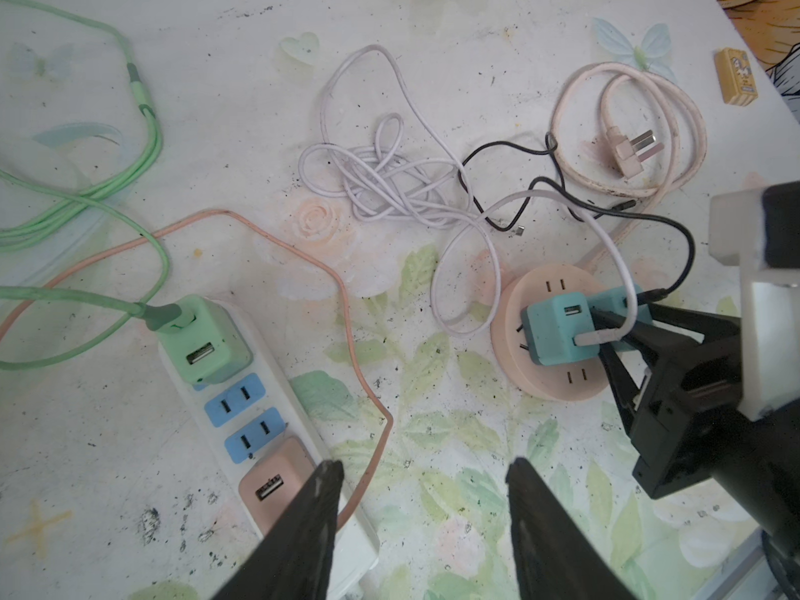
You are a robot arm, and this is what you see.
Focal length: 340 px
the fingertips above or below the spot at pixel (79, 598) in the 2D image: above
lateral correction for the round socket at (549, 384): right
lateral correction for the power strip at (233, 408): left
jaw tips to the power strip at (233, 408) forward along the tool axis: 10 centimeters
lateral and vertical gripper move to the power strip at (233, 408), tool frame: 12 centimeters to the left, 7 centimeters down
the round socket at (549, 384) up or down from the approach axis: down
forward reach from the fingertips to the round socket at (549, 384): 13 centimeters
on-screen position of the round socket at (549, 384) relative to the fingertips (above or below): above
